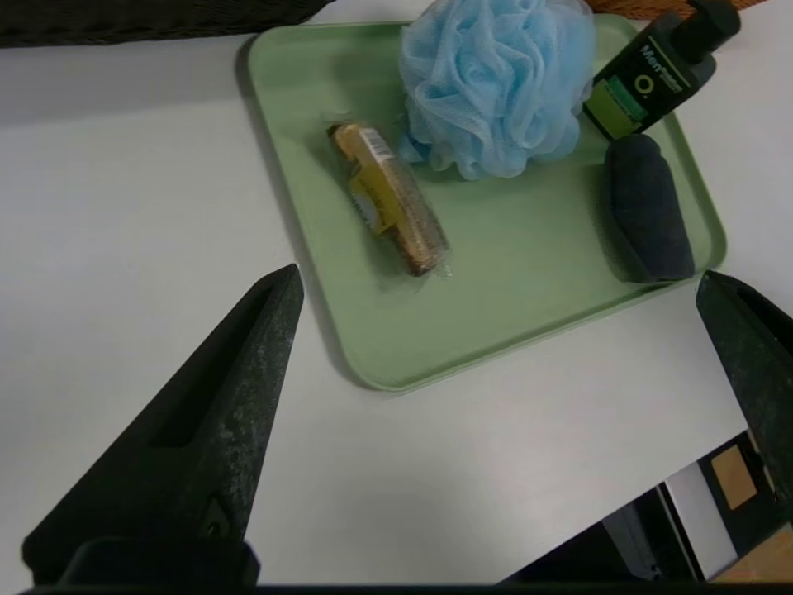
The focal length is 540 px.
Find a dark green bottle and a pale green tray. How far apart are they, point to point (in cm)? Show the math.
Dark green bottle: at (661, 69), depth ≈ 40.6 cm
Pale green tray: at (536, 282), depth ≈ 41.8 cm
Offset across the image ≈ 18.8 cm
Depth offset = 41.8 - 40.6 = 1.2 cm
Straight-line distance = √(offset across the image² + depth offset²) = √(18.8² + 1.2²) = 18.8 cm
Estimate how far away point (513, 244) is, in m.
0.418
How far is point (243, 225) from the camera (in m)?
0.342
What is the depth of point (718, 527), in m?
0.460
